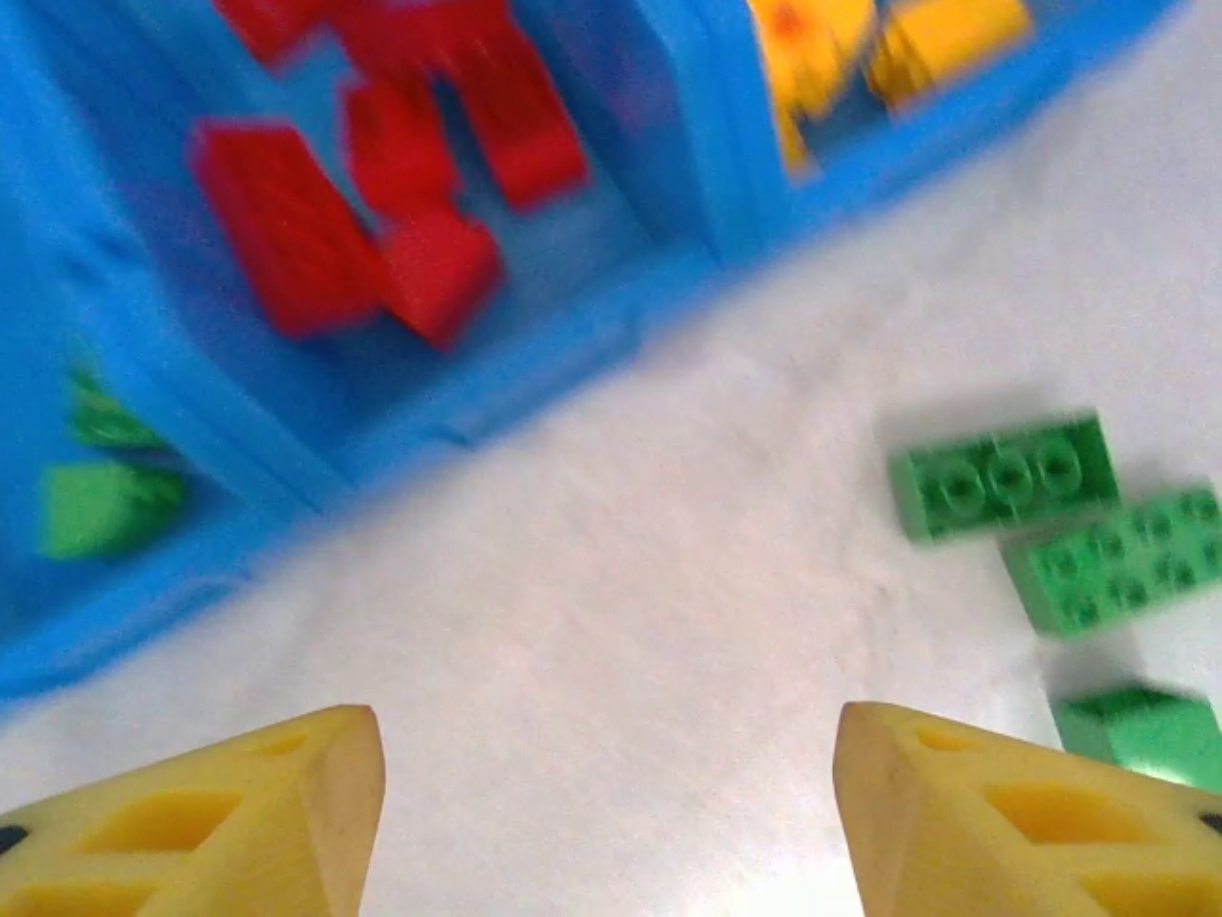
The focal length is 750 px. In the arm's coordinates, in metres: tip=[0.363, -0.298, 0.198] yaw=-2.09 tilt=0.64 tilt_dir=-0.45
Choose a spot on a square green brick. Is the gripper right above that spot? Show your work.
Square green brick: at (1138, 726)
Where the gripper would land: (631, 651)
Error right in the image ≈ 0.150 m
Error up in the image ≈ -0.021 m
Image right, in the arm's axes = (cos(yaw), sin(yaw)) = (cos(-2.09), sin(-2.09)) = (-0.496, -0.868)
Image up, in the arm's axes = (-sin(yaw), cos(yaw)) = (0.868, -0.496)
Move = error right * image right + error up * image up = 0.150 * (-0.496, -0.868) + (-0.021) * (0.868, -0.496) = (-0.093, -0.120) m
New position = tip + move = (0.363, -0.298) + (-0.093, -0.120) = (0.270, -0.418) m
Distance to move = sqrt((-0.093)^2 + (-0.120)^2) = 0.152 m
Lined up (within 0.02 m)? 0.152 >= 0.02, so no
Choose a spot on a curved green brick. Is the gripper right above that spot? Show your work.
Curved green brick: at (1024, 476)
Where the gripper would land: (631, 651)
Error right in the image ≈ 0.129 m
Error up in the image ≈ 0.056 m
Image right, in the arm's axes = (cos(yaw), sin(yaw)) = (cos(-2.09), sin(-2.09)) = (-0.496, -0.868)
Image up, in the arm's axes = (-sin(yaw), cos(yaw)) = (0.868, -0.496)
Move = error right * image right + error up * image up = 0.129 * (-0.496, -0.868) + 0.056 * (0.868, -0.496) = (-0.015, -0.140) m
New position = tip + move = (0.363, -0.298) + (-0.015, -0.140) = (0.348, -0.438) m
Distance to move = sqrt((-0.015)^2 + (-0.140)^2) = 0.141 m
Lined up (within 0.02 m)? 0.141 >= 0.02, so no
